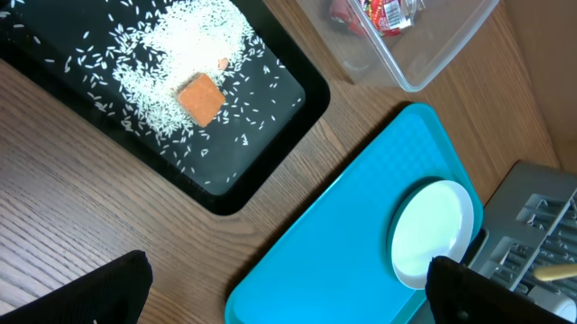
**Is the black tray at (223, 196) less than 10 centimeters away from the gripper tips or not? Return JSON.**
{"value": false}

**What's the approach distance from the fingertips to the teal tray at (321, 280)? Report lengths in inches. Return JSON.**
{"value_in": 9.1}

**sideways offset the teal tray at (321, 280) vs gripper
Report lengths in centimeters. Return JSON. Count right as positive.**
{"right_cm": 4.6}

